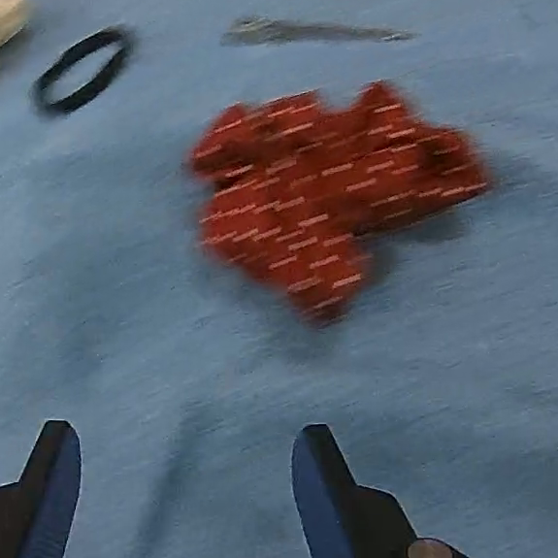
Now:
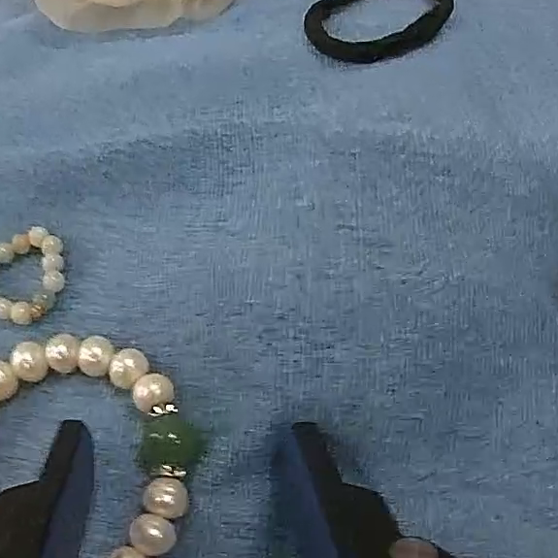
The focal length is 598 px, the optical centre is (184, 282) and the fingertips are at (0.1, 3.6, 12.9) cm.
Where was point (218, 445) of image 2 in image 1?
out of view
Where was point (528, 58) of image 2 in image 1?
[192, 66]
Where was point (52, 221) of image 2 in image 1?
out of view
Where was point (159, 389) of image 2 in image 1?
out of view
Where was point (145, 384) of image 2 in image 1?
out of view
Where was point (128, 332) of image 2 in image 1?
out of view
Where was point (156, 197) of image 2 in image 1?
out of view
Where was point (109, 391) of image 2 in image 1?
out of view
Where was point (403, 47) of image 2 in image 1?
[96, 89]
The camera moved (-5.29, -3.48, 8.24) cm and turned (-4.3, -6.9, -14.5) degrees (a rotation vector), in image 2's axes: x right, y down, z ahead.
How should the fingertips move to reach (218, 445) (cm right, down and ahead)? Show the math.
Same point in image 1: out of view, so can't triangulate
Depth by eye: about 11.7 cm
Right of the camera = (x - centre x) * depth / focal length = (218 - 184) * 11.7 / 598 = 0.7 cm
Down from the camera = (y - centre y) * depth / focal length = (445 - 282) * 11.7 / 598 = 3.2 cm
From the fingertips = (right, down, depth) - fingertips = (0.7, 3.2, 11.7) - (0.1, 3.6, 12.9) = (0.6, -0.4, -1.2) cm
Would the fingertips close on that exact spot? yes
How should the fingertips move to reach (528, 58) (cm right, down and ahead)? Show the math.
Same point in image 1: (192, 66)
Lens distortion: too large to triangulate
Depth by eye: about 16.2 cm
Right of the camera: about 11.3 cm
Down from the camera: about -7.3 cm
From the fingertips = (right, down, depth) - fingertips = (11.3, -7.3, 16.2) - (0.1, 3.6, 12.9) = (11.2, -10.9, 3.3) cm
Would the fingertips close on that exact spot? no
